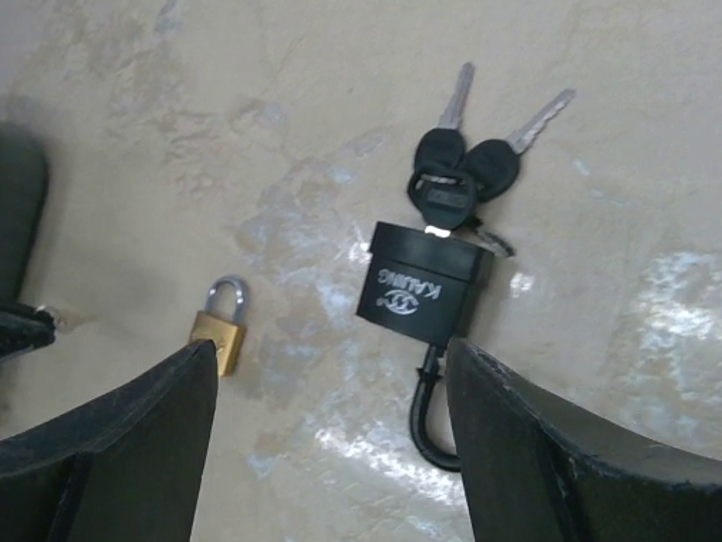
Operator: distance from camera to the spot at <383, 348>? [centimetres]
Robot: Estimated at 28.5 centimetres.
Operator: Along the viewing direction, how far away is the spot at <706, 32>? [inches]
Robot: Somewhere near 9.3 inches.
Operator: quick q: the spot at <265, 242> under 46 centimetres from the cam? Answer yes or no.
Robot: yes
